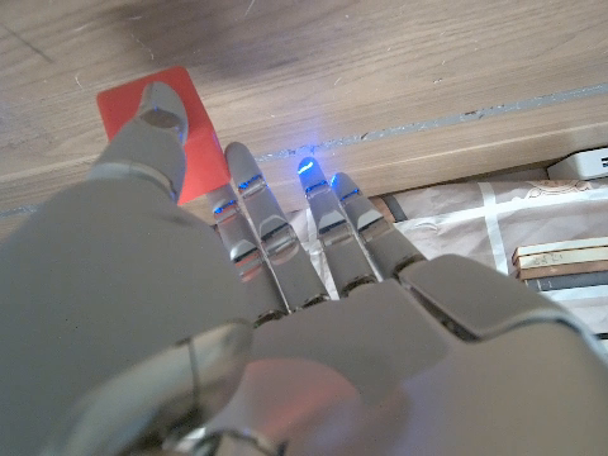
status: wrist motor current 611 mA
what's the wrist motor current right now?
the wrist motor current is 611 mA.
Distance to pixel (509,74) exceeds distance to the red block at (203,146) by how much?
Approx. 112 mm
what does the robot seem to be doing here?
it looks like it's handling or reaching for a flat red object on a wooden surface.
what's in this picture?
a grey robot hand reaches over a wooden surface with a flat red object by its thumb, and there's some pale crinkled material and other items off to the right.
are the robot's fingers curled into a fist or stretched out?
the fingers are mostly stretched out.
